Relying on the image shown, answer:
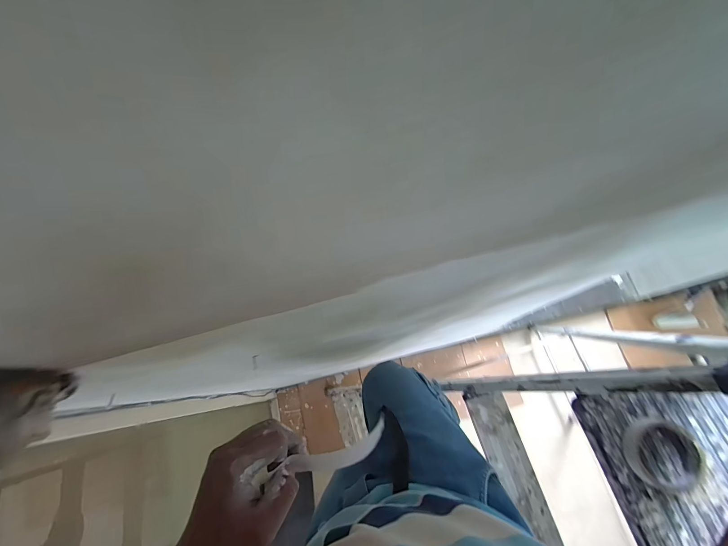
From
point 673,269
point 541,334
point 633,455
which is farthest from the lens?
point 541,334

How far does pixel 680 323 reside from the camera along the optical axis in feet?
6.796

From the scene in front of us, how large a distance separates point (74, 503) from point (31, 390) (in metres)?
1.463

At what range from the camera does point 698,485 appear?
44.5cm

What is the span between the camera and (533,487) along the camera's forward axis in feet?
2.147

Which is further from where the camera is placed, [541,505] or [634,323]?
[634,323]

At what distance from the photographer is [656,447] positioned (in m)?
0.469

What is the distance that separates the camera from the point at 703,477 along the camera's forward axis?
1.462ft

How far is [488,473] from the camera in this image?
0.507 metres

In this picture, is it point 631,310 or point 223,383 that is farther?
point 631,310

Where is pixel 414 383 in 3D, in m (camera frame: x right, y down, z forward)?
(0.108, 0.237, 0.691)

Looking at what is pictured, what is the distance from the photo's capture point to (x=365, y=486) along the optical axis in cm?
55.7

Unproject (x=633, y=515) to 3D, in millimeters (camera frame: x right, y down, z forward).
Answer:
(377, 338, 451)

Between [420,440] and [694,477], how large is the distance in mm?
378

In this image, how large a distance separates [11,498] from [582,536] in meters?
2.805

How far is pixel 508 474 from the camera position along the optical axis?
2.188 ft

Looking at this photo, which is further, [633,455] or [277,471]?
[633,455]

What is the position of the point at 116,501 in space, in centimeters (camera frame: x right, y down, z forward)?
(-105.0, 97.0, 137.1)

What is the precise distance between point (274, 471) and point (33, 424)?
24.2 centimetres

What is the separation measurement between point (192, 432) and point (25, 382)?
5.513 ft

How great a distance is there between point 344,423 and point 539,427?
3.723 ft

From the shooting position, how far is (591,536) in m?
1.635

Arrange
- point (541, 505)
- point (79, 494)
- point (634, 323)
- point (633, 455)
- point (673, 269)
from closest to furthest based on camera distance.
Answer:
1. point (633, 455)
2. point (541, 505)
3. point (79, 494)
4. point (673, 269)
5. point (634, 323)
